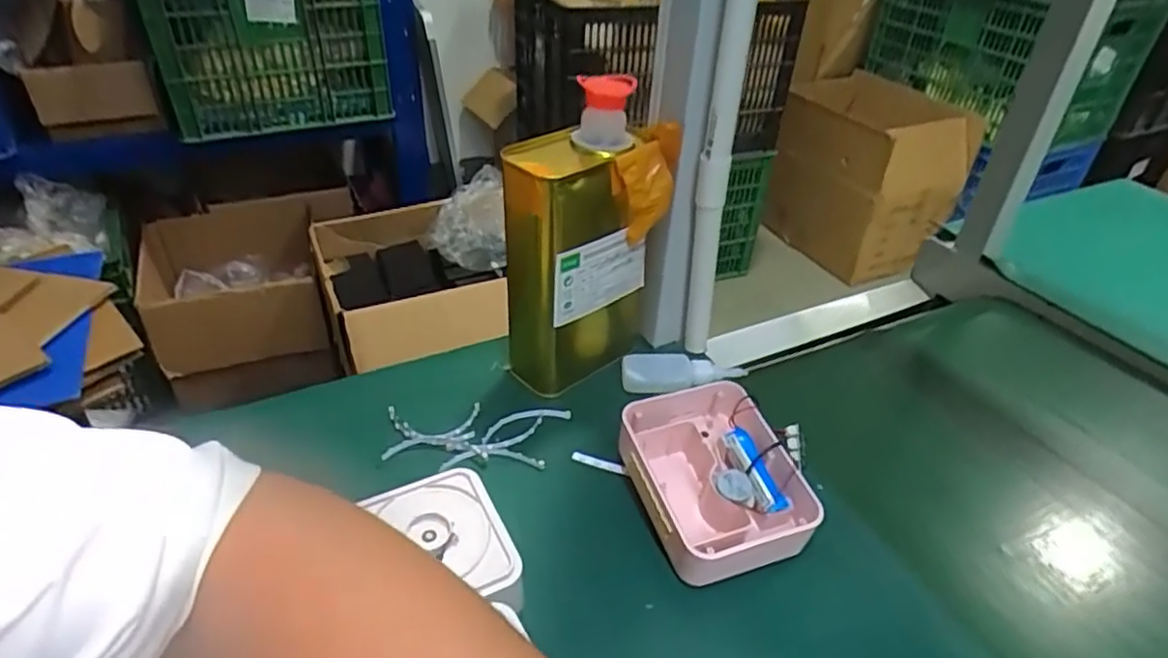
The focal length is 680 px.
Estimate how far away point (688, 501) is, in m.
0.450
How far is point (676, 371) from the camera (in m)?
0.580
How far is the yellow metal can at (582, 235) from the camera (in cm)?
55.0
